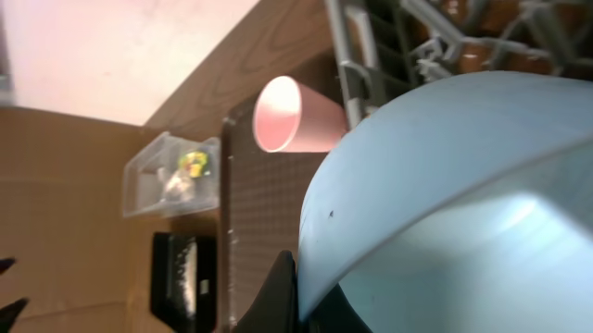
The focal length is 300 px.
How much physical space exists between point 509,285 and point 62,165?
1.170m

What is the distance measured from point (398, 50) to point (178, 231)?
0.631 metres

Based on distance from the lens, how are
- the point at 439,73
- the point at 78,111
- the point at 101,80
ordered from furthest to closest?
the point at 78,111 > the point at 101,80 > the point at 439,73

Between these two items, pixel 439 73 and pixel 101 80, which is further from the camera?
pixel 101 80

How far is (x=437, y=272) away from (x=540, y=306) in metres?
0.039

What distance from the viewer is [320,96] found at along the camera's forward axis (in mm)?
313

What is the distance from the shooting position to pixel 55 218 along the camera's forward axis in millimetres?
917

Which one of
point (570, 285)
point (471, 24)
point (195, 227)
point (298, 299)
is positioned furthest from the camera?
point (195, 227)

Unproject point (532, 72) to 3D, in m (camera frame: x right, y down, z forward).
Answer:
(0.167, -0.065, 0.209)

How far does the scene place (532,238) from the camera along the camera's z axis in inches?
5.10

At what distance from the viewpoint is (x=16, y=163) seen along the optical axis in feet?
2.901

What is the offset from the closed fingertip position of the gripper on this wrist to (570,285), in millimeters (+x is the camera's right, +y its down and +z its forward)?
(109, 13, 23)

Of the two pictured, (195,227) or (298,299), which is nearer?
(298,299)

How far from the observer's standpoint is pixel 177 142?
54.0 cm

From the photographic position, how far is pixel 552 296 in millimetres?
120

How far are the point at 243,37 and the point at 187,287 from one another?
52.4cm

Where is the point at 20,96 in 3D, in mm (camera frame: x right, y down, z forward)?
(-787, -198, 859)

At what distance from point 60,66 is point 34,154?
14.62 inches

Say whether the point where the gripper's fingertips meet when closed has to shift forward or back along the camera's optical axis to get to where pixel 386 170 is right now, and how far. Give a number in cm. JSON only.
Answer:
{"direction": "back", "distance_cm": 2.5}

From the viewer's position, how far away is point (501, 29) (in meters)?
0.226

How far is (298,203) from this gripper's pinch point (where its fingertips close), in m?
0.297

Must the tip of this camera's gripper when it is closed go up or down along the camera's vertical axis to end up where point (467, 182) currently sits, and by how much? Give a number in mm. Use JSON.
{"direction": "up", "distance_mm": 32}

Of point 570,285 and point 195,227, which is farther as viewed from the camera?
point 195,227

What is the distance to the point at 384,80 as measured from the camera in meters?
0.243

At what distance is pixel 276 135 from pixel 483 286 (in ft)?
0.757

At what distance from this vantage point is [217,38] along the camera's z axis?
2.065 ft

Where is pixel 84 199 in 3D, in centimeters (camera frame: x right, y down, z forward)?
(-68.2, 11.2, 97.3)
